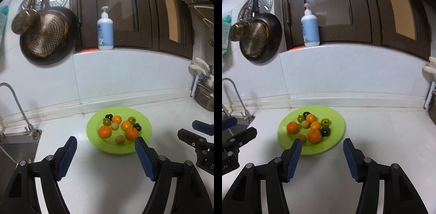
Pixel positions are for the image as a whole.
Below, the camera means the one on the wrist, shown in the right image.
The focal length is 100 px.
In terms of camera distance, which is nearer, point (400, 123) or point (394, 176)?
point (394, 176)

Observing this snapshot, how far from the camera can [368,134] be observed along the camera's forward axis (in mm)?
292

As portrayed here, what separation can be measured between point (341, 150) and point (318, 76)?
0.878 feet

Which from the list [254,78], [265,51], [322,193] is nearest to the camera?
[322,193]

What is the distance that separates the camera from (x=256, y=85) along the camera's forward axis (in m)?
0.393

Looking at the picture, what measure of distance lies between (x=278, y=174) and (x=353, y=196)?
186 millimetres

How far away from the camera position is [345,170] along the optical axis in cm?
20.2

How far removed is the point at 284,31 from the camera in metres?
0.313

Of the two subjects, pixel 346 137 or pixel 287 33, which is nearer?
pixel 346 137

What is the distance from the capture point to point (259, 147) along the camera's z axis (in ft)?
0.835

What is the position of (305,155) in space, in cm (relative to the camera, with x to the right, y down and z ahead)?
(-5.6, 11.7, 22.4)

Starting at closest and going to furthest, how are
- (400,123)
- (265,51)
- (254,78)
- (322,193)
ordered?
(322,193)
(265,51)
(400,123)
(254,78)

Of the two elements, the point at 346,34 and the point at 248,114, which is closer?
the point at 346,34

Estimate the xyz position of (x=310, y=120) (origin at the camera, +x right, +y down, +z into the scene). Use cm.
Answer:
(-6.1, 4.3, 32.4)

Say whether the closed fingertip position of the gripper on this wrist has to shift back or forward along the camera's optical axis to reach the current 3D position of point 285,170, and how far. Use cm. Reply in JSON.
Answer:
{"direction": "back", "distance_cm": 6.5}

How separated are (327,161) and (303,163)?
0.063 metres

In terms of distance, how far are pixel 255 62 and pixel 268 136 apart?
31.0 centimetres

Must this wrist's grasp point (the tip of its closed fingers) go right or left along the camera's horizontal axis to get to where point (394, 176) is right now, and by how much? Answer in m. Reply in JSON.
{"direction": "right", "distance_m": 0.058}

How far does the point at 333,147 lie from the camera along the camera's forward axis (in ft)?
0.861

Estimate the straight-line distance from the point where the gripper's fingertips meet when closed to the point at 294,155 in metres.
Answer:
0.051

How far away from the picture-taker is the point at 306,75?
0.366m

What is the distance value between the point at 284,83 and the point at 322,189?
39.5 centimetres

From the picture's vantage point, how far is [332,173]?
198 mm

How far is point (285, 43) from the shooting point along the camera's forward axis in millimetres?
345

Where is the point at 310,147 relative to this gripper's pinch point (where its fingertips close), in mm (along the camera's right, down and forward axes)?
(-41, 62, 124)

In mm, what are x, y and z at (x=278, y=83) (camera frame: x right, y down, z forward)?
(-215, -103, 388)

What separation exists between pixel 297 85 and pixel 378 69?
12.88 inches
